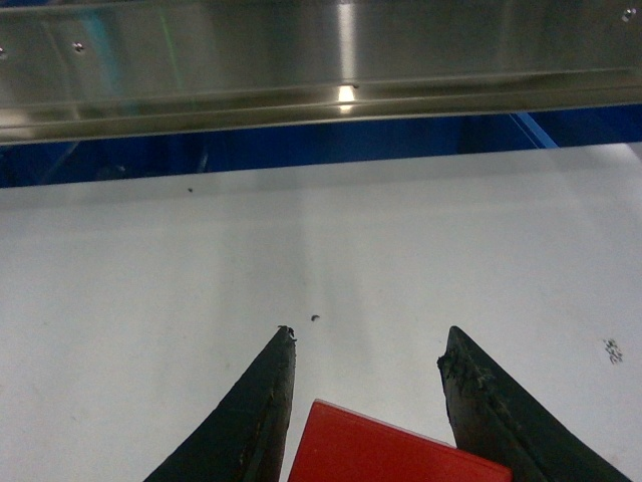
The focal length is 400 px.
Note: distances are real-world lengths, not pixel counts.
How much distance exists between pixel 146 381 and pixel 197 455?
271mm

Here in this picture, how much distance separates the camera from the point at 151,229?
39.2 centimetres

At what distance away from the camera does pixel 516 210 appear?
1.303 feet

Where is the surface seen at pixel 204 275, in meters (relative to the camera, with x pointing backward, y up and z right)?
(-0.354, -0.022, -0.113)

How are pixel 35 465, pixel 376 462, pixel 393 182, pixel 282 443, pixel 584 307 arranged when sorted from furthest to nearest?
pixel 393 182, pixel 584 307, pixel 35 465, pixel 282 443, pixel 376 462

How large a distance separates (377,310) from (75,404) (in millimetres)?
234

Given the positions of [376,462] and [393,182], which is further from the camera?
[393,182]

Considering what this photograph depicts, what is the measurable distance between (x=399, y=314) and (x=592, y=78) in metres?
0.263

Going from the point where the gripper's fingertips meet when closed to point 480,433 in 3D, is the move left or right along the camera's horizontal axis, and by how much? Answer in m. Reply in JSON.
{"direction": "right", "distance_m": 0.020}

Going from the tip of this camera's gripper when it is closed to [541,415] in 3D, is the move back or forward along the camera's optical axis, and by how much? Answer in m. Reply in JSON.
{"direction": "back", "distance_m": 0.031}

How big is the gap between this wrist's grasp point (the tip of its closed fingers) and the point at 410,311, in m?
0.233

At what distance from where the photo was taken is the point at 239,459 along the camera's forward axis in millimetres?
60

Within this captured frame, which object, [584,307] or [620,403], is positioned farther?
[584,307]

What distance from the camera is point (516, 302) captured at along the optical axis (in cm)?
33.0

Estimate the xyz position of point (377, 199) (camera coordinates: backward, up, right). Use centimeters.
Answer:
(-41.0, 5.2, 4.7)

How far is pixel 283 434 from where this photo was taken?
9.1 cm

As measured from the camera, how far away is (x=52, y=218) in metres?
0.406

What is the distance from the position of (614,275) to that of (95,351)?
0.434 meters

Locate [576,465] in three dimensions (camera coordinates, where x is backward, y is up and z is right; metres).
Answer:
(-0.061, -0.033, 0.037)

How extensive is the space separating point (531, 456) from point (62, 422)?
320 millimetres

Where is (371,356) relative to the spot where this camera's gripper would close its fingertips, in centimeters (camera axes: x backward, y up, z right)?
(-20.1, -5.7, 2.1)

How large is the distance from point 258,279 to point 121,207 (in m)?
0.181

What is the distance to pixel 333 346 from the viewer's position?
309 millimetres

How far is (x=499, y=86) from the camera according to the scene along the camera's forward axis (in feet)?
1.129

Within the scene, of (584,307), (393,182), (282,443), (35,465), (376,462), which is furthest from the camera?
(393,182)

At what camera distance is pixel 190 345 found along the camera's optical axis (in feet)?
1.025
